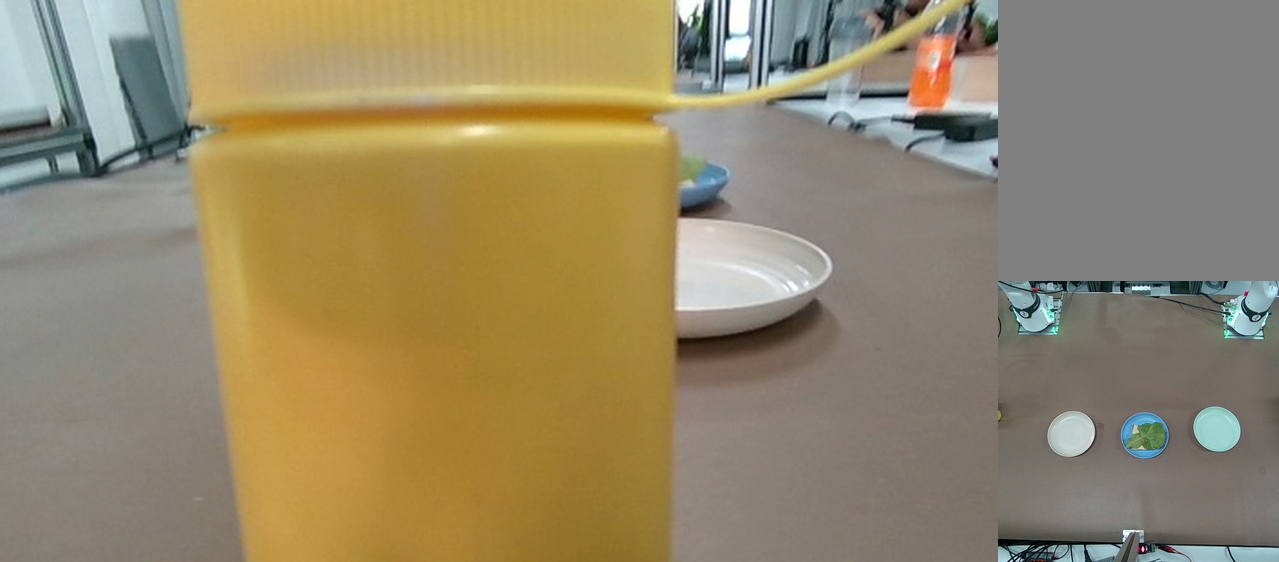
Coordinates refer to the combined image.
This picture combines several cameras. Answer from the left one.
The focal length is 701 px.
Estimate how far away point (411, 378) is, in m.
0.068
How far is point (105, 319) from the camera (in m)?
0.456
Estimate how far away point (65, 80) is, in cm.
182.7
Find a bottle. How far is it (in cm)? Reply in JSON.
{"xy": [439, 358], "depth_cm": 6.8}
